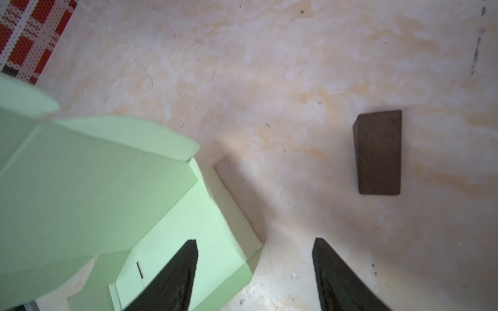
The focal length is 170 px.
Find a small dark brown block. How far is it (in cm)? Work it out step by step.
Position in the image: (377, 126)
Edge pixels: (376, 194), (377, 112)
Span in the image = sqrt((377 - 376)**2 + (194 - 112)**2) = 82 px
Physical span ~ 6.4 cm
Depth = focal length * physical span / span in the image = 170 * 6.4 / 82 = 13.3 cm
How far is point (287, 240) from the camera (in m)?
0.17
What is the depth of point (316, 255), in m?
0.09
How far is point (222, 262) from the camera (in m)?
0.18
